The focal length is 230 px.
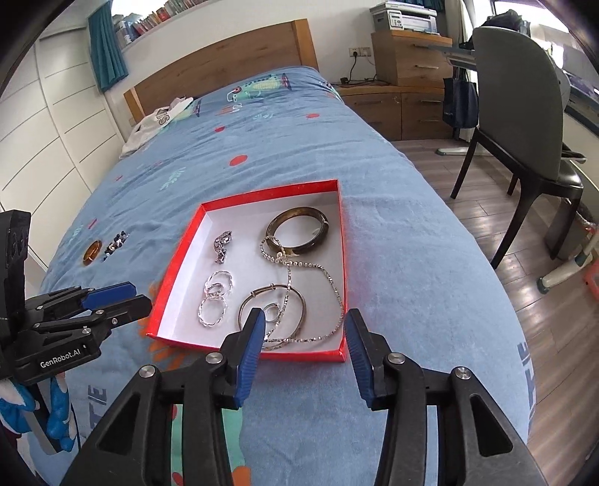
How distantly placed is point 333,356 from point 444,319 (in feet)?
0.357

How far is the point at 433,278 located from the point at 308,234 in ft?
0.493

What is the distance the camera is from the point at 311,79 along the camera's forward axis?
104.3 cm

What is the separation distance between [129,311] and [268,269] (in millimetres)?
156

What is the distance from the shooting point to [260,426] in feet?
0.482

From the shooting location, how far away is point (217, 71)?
3.955 ft

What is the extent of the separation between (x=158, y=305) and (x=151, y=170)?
627 millimetres

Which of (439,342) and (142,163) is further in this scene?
(142,163)

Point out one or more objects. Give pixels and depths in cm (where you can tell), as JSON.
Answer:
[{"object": "white garment", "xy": [161, 119], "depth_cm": 107.8}, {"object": "bead bracelet", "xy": [116, 240]}, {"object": "brown bangle", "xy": [297, 229]}, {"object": "red box", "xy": [176, 258], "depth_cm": 25.9}, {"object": "dark chair", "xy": [523, 123]}, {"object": "amber ring", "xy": [91, 251]}]

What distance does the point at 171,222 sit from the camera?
0.367m

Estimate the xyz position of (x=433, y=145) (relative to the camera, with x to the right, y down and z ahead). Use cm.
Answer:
(92.4, -79.2, 133.8)

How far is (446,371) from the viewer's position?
0.145 meters

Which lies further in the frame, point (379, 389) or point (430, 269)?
point (430, 269)

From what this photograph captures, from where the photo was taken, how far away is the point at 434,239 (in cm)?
23.7

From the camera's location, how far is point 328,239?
260mm

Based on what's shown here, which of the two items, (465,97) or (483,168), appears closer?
(465,97)

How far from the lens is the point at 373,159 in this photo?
0.371 m

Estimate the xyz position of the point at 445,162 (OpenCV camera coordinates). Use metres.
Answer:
(0.889, -0.590, 1.180)
